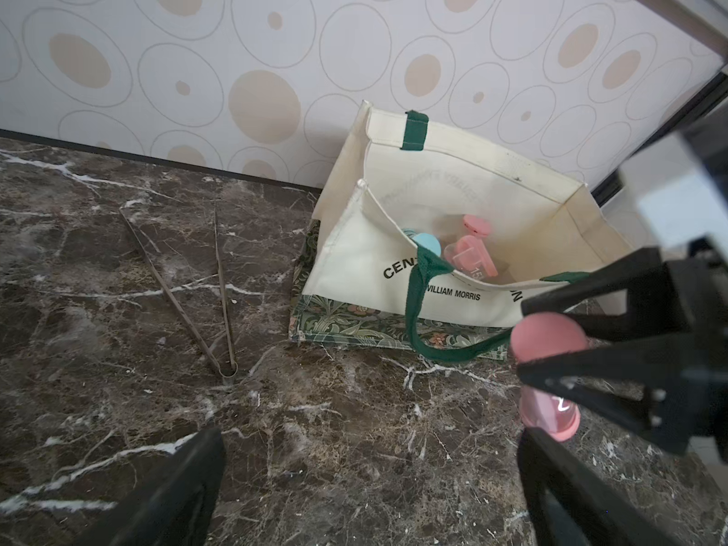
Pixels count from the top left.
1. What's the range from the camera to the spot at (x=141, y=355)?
32 cm.
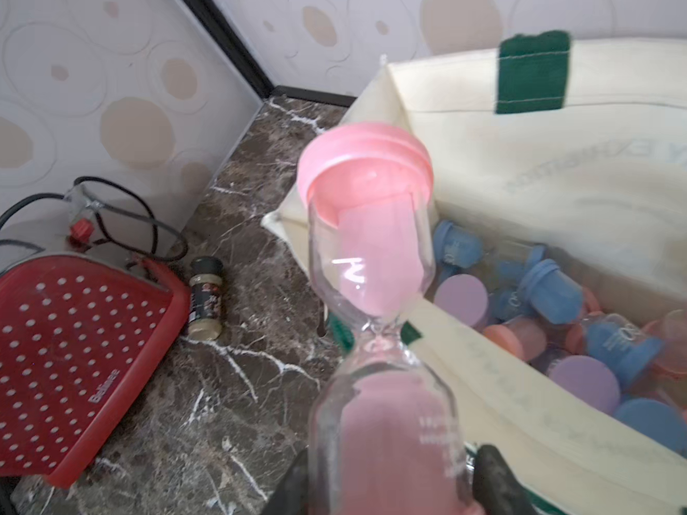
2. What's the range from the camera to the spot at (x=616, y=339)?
21 cm.
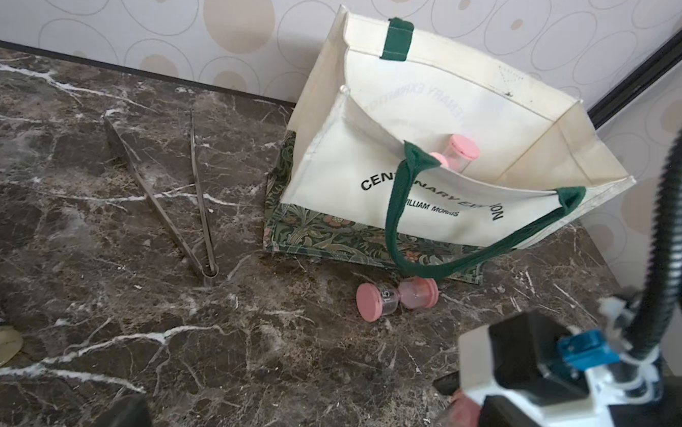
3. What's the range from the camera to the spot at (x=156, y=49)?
51 cm.
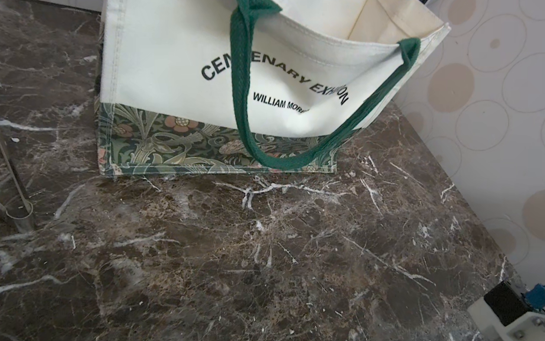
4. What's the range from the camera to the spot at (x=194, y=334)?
26 cm.
